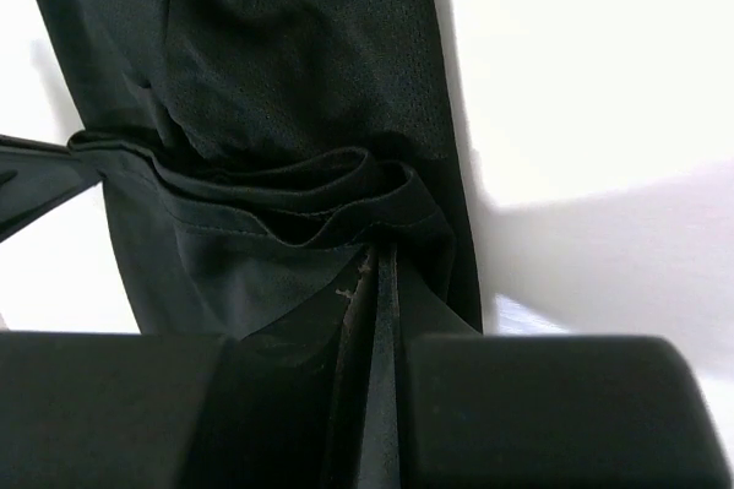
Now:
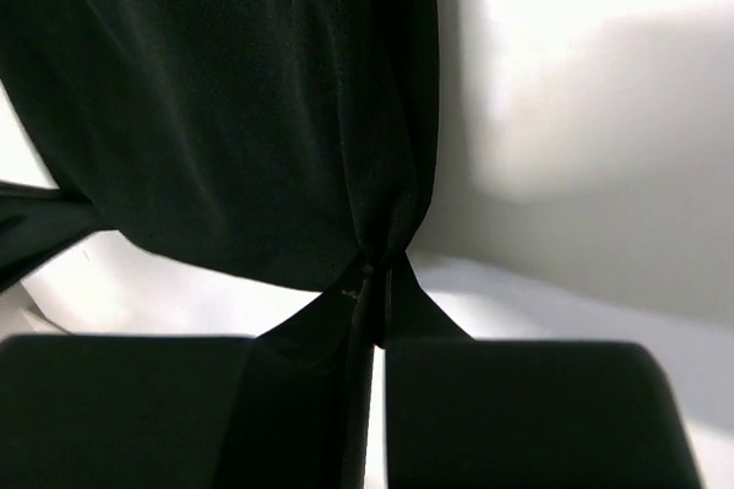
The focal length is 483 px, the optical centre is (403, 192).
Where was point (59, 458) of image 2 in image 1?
on the gripper
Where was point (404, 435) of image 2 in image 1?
on the gripper
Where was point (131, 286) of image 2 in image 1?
hidden
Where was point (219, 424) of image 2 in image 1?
on the gripper
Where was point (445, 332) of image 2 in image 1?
on the gripper
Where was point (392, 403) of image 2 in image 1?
on the gripper
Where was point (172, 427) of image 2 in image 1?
on the gripper
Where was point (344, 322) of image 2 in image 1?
on the gripper
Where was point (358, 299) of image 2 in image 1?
on the gripper
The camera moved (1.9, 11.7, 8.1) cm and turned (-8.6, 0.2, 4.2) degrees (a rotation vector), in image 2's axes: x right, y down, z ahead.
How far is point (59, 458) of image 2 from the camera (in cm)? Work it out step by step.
Same point in image 1: it moves with the camera, so can't triangulate
Depth ≈ 2.9 cm
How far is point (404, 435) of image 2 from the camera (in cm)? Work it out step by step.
Same point in image 1: it moves with the camera, so can't triangulate
Depth ≈ 3.0 cm
